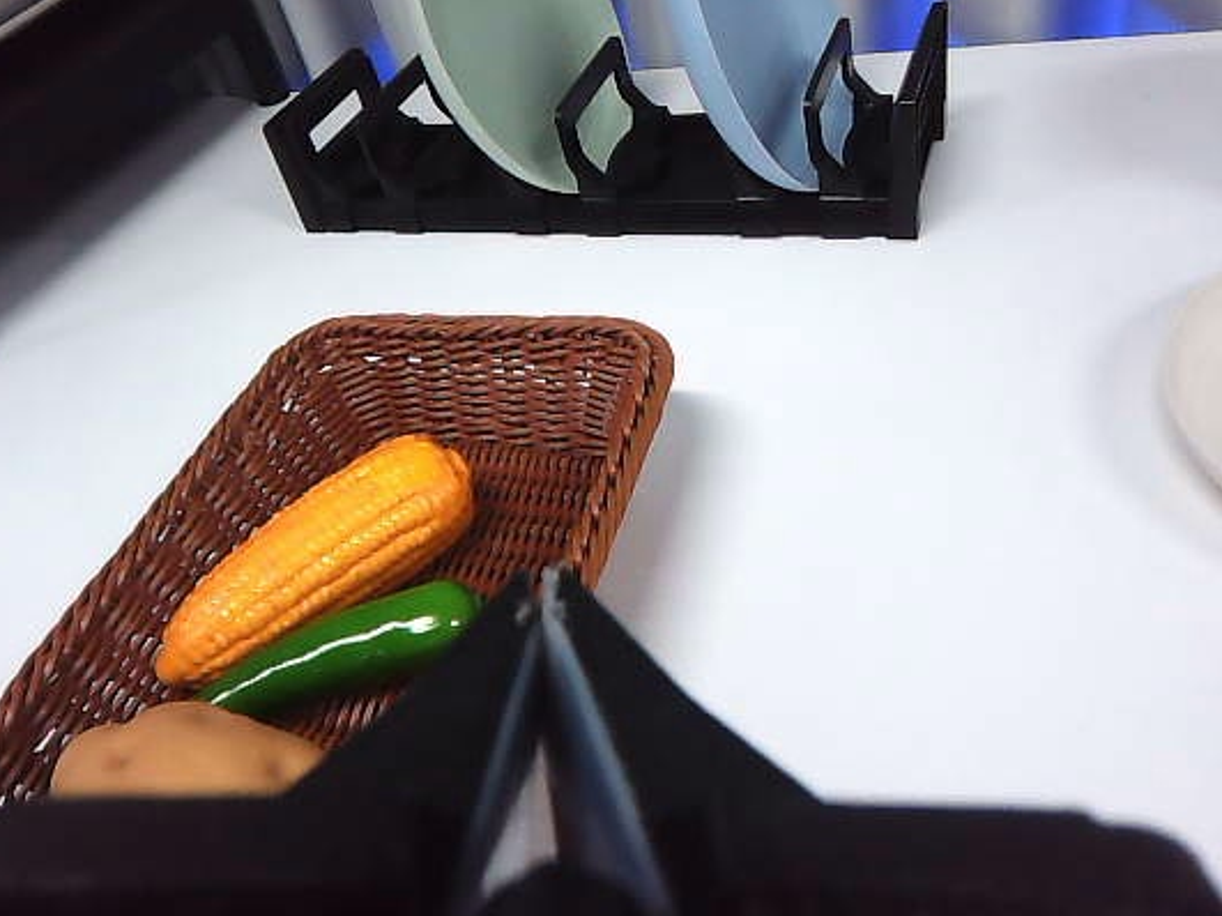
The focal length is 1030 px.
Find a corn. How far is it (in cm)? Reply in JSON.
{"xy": [323, 555], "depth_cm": 39.4}
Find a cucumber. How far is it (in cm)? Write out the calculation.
Pixel: (346, 645)
Endpoints: (329, 615), (354, 686)
Apparent size = sqrt((354 - 329)^2 + (686 - 615)^2) = 75 px
Physical size: about 2.7 cm
Distance from the camera = focal length * physical size / apparent size = 1030 * 2.7 / 75 = 37.1 cm
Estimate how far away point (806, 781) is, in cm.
34.6
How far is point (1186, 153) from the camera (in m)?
0.563
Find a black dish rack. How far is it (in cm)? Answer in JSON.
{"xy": [645, 162], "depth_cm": 65.2}
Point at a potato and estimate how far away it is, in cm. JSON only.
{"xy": [182, 753], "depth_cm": 31.6}
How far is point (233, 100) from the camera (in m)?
0.978
